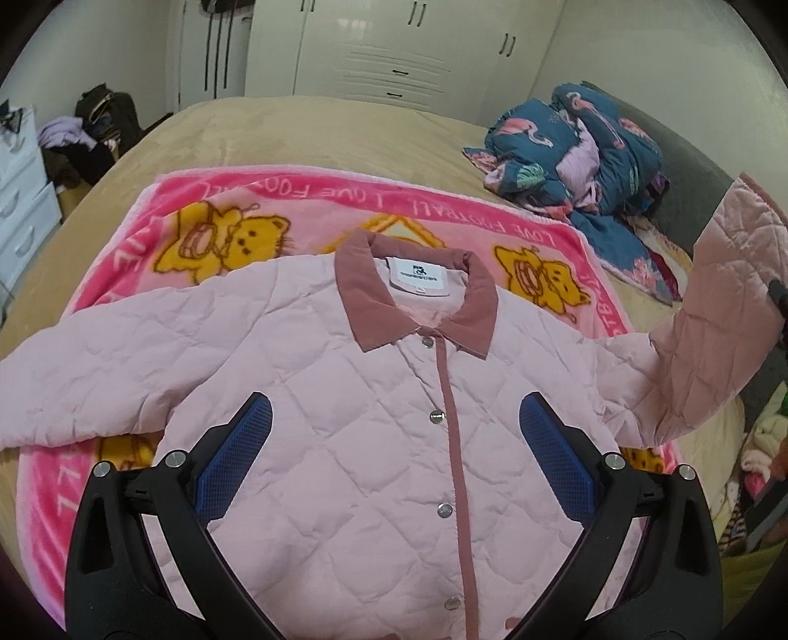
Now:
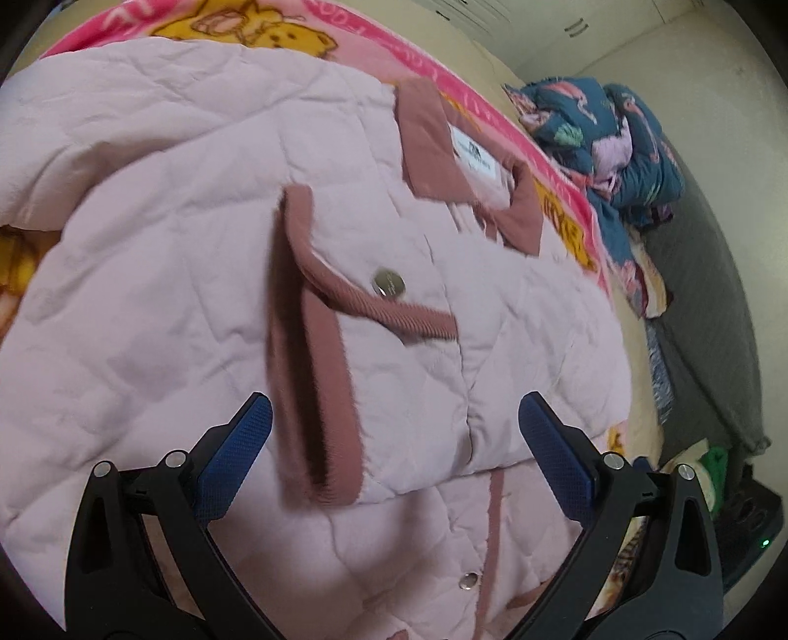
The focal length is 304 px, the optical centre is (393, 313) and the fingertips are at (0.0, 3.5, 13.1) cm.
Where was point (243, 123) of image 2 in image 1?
[238, 350]
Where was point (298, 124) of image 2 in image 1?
[271, 334]
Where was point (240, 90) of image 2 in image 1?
[228, 324]
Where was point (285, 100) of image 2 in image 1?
[258, 319]
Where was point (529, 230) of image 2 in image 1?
[481, 322]
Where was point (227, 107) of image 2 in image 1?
[225, 341]
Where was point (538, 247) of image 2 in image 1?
[490, 338]
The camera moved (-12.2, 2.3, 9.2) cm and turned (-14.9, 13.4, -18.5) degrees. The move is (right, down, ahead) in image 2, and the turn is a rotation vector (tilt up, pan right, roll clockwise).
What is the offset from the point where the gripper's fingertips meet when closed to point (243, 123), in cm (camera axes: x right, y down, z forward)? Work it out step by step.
Match in image 1: (238, 350)
Lens distortion: large, but it has little effect on this depth
With the camera's turn undone = (238, 350) rotated by (14.9, -13.4, 18.5) degrees = (138, 196)
Parallax in x = 138 - 243 = -105 px
Pixels from centre = 138 - 393 = -255 px
Depth = (focal length × move right - pixels from centre × move ahead) / parallax = (304 × (-12.2) - (-255) × 9.2) / (-105) = (-3708.8 - (-2346)) / (-105) = -1362.8 / (-105) = 13.0 cm
Right of the camera ≈ -8.4 cm
Down from the camera ≈ -10.6 cm
Offset = (right, down, depth) - fingertips = (-8.4, -10.6, 13.0) - (0.0, 3.5, 13.1) = (-8.4, -14.1, -0.1) cm
If I closed now, would that point be between the fingertips? no
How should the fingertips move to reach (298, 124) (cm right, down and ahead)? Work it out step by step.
Match in image 1: (271, 334)
Lens distortion: large, but it has little effect on this depth
With the camera's turn undone = (271, 334) rotated by (14.9, -13.4, 18.5) degrees = (186, 192)
Parallax in x = 186 - 298 = -112 px
Pixels from centre = 186 - 393 = -207 px
Depth = (focal length × move right - pixels from centre × move ahead) / parallax = (304 × (-12.2) - (-207) × 9.2) / (-112) = (-3708.8 - (-1904.4)) / (-112) = -1804.4 / (-112) = 16.1 cm
Right of the camera ≈ -6.2 cm
Down from the camera ≈ -12.1 cm
Offset = (right, down, depth) - fingertips = (-6.2, -12.1, 16.1) - (0.0, 3.5, 13.1) = (-6.2, -15.6, 3.0) cm
If I closed now, would that point be between the fingertips? no
